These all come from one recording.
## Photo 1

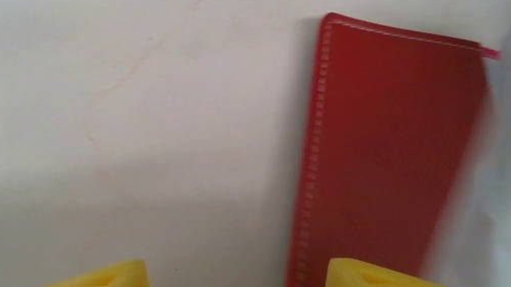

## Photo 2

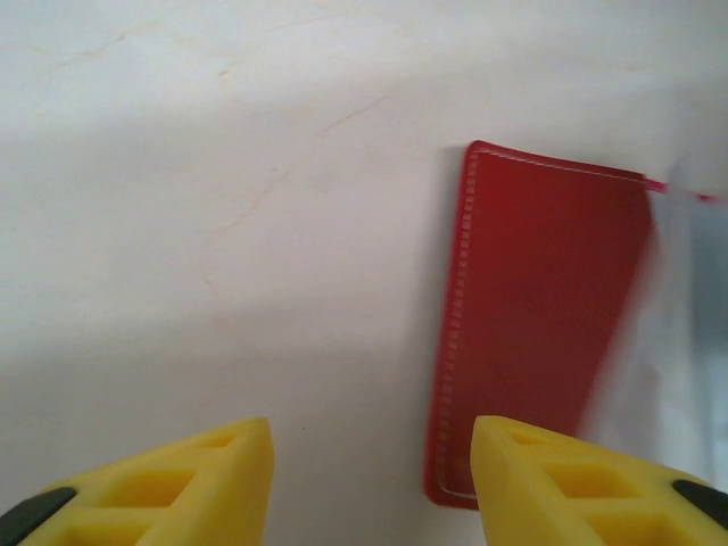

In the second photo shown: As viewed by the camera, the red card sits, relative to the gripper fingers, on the right.
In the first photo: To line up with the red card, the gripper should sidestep right.
